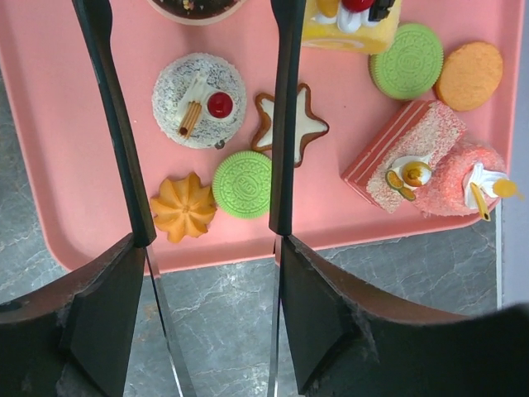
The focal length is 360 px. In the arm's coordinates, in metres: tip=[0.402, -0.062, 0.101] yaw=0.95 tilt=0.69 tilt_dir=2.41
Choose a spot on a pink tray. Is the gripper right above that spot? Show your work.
Pink tray: at (46, 66)
Where the gripper would land: (200, 202)
Gap right in the image ≈ -0.089 m
Gap up in the image ≈ 0.081 m
Image right, in the arm's axes = (cos(yaw), sin(yaw)) = (cos(0.95), sin(0.95)) = (0.582, 0.813)
Image up, in the arm's axes = (-sin(yaw), cos(yaw)) = (-0.813, 0.582)
Move = gap right · image right + gap up · image up = -0.089 · (0.582, 0.813) + 0.081 · (-0.813, 0.582) = (-0.118, -0.025) m
Target = tip + move = (0.402, -0.062) + (-0.118, -0.025) = (0.284, -0.087) m
Length of the move = √((-0.118)² + (-0.025)²) = 0.121 m
Lined up (within 0.02 m)? 0.121 ≥ 0.02, so no
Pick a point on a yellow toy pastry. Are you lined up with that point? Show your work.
Yellow toy pastry: at (183, 207)
Where the gripper would land: (200, 202)
Gap right in the image ≈ -0.010 m
Gap up in the image ≈ -0.003 m
Image right, in the arm's axes = (cos(yaw), sin(yaw)) = (cos(0.95), sin(0.95)) = (0.582, 0.813)
Image up, in the arm's axes = (-sin(yaw), cos(yaw)) = (-0.813, 0.582)
Move = gap right · image right + gap up · image up = -0.010 · (0.582, 0.813) + (-0.003) · (-0.813, 0.582) = (-0.003, -0.010) m
Target = tip + move = (0.402, -0.062) + (-0.003, -0.010) = (0.399, -0.072) m
Length of the move = √((-0.003)² + (-0.010)²) = 0.010 m
Lined up (within 0.02 m)? 0.010 < 0.02, so yes
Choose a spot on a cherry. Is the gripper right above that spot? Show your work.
Cherry: at (219, 105)
Where the gripper would land: (200, 202)
Gap right in the image ≈ 0.008 m
Gap up in the image ≈ 0.057 m
Image right, in the arm's axes = (cos(yaw), sin(yaw)) = (cos(0.95), sin(0.95)) = (0.582, 0.813)
Image up, in the arm's axes = (-sin(yaw), cos(yaw)) = (-0.813, 0.582)
Move = gap right · image right + gap up · image up = 0.008 · (0.582, 0.813) + 0.057 · (-0.813, 0.582) = (-0.042, 0.040) m
Target = tip + move = (0.402, -0.062) + (-0.042, 0.040) = (0.360, -0.022) m
Length of the move = √((-0.042)² + 0.040²) = 0.058 m
Lined up (within 0.02 m)? 0.058 ≥ 0.02, so no
